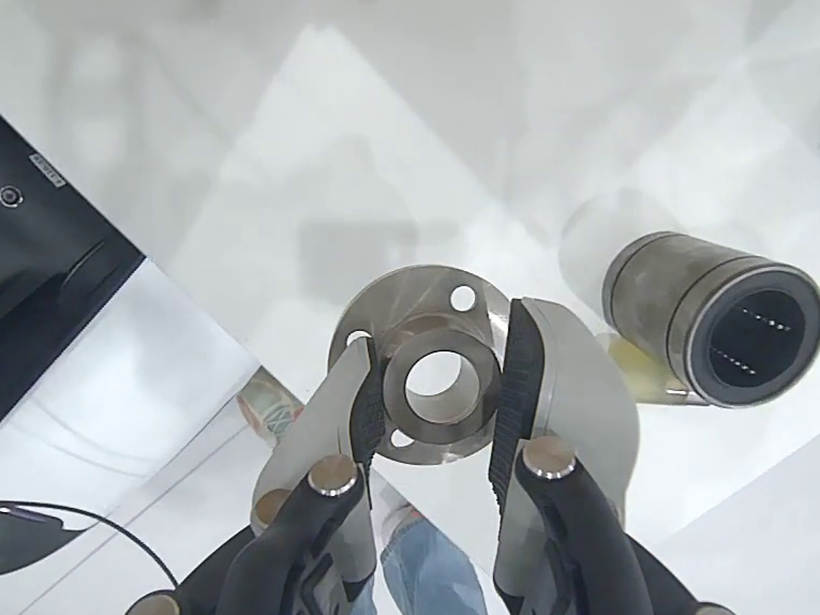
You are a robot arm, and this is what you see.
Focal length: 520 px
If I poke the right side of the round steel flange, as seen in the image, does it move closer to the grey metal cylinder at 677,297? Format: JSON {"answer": "no"}
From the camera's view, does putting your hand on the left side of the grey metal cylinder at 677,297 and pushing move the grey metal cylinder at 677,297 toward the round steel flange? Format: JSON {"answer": "no"}
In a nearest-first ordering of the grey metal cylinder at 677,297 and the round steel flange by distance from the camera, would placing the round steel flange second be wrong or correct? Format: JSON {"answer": "wrong"}
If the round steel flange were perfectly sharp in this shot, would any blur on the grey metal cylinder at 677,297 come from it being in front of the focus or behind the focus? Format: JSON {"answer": "behind the focus"}
